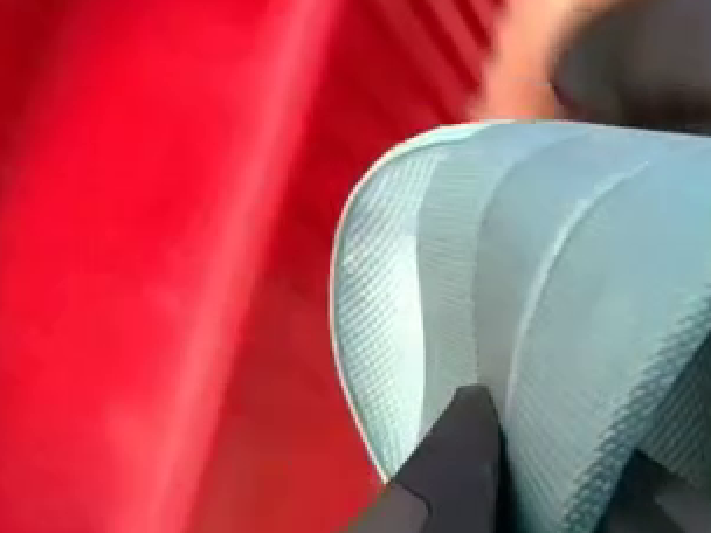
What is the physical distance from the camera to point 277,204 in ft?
0.871

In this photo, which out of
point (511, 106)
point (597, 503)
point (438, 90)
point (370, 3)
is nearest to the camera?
point (597, 503)

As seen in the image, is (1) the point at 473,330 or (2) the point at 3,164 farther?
(2) the point at 3,164

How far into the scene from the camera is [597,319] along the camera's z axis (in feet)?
0.264

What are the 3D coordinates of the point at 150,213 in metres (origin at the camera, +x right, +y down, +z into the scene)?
(-0.147, -0.038, 0.575)

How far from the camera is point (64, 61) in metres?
0.673

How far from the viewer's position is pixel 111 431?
53.0 centimetres

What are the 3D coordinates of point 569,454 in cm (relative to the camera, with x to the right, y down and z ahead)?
(2.1, 1.9, 7.2)

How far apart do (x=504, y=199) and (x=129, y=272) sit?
0.481 m

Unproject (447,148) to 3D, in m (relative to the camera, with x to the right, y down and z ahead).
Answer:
(0.020, -0.025, 0.158)

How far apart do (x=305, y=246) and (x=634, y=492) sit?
0.231m

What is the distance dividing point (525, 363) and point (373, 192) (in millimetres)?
88

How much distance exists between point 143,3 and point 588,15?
1.262 feet

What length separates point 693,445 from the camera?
13.0 cm

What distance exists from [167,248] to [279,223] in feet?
1.011

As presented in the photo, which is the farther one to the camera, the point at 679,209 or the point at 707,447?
the point at 707,447

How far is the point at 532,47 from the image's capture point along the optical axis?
464mm

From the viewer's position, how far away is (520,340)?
0.319ft

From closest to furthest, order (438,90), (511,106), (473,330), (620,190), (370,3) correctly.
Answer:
1. (620,190)
2. (473,330)
3. (370,3)
4. (438,90)
5. (511,106)

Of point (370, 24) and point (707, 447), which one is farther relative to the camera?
point (370, 24)

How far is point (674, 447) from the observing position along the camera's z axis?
0.132m

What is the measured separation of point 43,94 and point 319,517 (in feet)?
1.585

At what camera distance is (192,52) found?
0.604m
